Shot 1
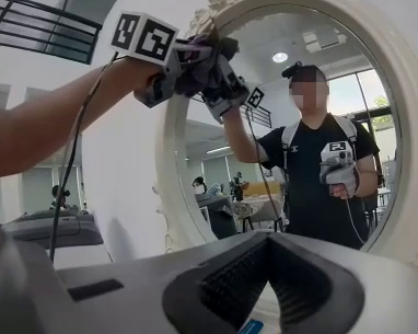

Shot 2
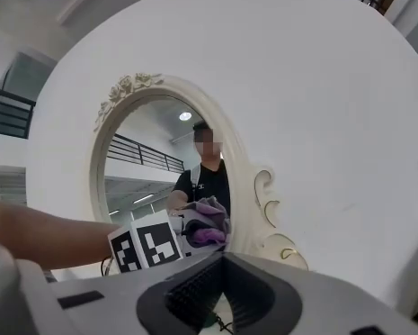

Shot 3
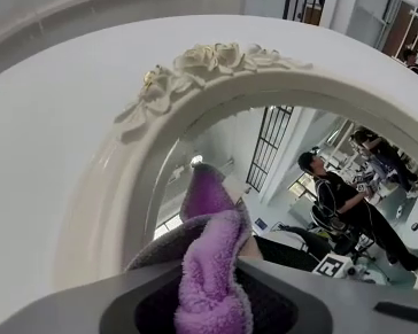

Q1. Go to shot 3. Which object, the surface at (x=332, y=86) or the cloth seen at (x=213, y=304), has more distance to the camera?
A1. surface at (x=332, y=86)

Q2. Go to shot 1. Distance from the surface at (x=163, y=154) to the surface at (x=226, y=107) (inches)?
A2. 7.9

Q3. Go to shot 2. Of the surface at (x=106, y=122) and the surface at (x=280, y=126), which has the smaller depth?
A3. surface at (x=280, y=126)

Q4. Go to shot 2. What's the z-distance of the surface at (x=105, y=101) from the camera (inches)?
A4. 15.8

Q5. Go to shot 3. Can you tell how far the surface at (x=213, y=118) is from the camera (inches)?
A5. 9.0

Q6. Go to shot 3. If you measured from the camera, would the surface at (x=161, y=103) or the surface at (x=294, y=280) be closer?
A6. surface at (x=294, y=280)

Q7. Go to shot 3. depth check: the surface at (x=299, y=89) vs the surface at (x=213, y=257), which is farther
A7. surface at (x=299, y=89)

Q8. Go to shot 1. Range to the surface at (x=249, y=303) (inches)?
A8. 3.5

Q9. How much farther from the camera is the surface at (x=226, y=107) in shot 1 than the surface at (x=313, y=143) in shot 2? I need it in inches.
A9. 7.5

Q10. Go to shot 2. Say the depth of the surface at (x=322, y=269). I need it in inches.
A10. 7.4

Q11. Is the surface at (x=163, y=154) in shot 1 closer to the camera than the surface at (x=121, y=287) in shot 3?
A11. no

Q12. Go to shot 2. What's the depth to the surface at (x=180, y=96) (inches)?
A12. 13.2

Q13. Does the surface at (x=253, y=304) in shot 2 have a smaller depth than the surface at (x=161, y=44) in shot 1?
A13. yes

